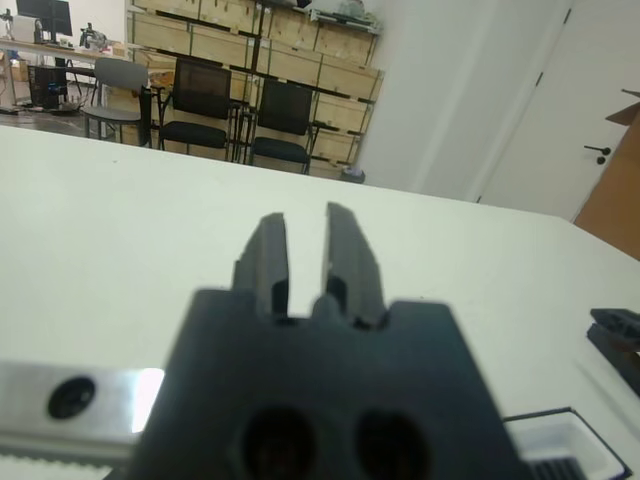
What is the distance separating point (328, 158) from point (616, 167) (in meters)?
1.75

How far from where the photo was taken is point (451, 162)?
2.20 meters

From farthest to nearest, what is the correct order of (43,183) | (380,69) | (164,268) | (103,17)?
(103,17) > (380,69) > (43,183) > (164,268)

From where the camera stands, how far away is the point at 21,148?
0.43 m

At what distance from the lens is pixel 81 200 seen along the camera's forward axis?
34.4 cm

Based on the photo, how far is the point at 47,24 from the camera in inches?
92.79

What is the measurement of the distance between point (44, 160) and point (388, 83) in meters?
2.14

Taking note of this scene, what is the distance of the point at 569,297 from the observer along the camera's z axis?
37.8 cm

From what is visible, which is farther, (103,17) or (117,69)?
(103,17)

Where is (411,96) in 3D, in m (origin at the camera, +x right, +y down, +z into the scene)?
(0.745, -1.023, 2.069)

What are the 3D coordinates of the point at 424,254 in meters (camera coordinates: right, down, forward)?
(0.162, 0.017, 0.401)

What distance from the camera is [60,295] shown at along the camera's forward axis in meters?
0.22

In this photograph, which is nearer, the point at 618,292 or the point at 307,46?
the point at 618,292

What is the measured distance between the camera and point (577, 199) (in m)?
1.55

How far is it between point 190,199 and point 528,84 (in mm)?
2392

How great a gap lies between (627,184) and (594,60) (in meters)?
0.76

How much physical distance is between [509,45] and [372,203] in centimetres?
207.3

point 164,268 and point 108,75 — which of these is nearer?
point 164,268

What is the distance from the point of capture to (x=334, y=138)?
2.40m

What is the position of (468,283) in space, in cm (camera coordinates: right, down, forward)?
(19.8, 5.1, 35.9)

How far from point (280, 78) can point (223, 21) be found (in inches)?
22.01

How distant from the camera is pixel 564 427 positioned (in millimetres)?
184

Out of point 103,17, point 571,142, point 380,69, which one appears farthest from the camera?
point 103,17
